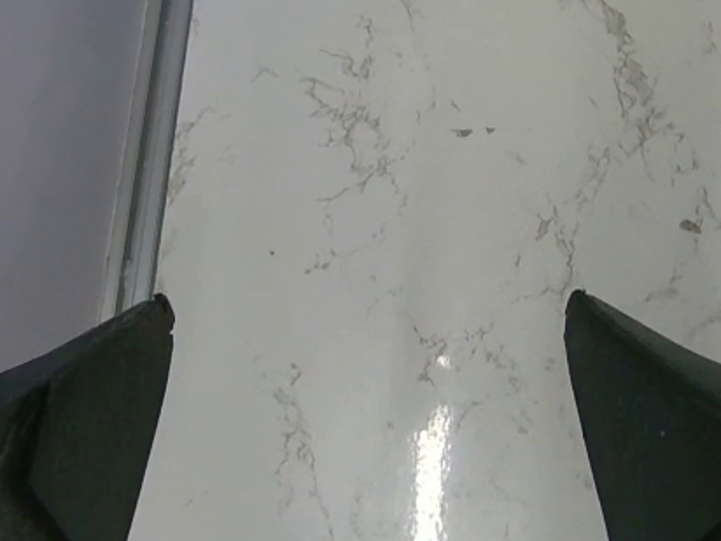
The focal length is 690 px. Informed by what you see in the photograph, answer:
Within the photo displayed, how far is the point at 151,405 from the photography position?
0.456 feet

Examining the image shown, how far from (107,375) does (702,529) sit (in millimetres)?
92

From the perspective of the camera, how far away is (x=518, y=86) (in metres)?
0.37

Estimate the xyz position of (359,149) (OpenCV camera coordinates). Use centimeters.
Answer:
(-0.1, -6.8, 38.3)

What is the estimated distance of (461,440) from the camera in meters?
0.35

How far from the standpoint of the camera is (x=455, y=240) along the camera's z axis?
36.5 cm

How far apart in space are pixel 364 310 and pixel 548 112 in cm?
14.5

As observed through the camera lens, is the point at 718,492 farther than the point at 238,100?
No

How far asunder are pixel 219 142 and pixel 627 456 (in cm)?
33.2

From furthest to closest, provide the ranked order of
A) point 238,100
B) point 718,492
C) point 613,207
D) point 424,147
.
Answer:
point 238,100, point 424,147, point 613,207, point 718,492

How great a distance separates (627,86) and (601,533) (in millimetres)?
226

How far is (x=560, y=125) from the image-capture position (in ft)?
1.18

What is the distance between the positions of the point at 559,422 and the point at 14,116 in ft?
1.07

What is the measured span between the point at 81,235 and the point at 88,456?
349 mm

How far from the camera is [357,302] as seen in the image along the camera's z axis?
14.64 inches

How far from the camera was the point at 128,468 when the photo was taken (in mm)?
126

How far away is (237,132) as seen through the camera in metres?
0.40

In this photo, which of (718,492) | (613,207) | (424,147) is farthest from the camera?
(424,147)

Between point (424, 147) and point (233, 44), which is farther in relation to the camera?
point (233, 44)

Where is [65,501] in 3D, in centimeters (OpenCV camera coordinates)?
(-4.3, 3.3, 10.2)

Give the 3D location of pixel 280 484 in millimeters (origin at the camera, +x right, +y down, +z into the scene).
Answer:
(-42, 111, 368)

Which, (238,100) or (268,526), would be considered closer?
(268,526)

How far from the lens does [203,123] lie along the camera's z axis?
405 millimetres
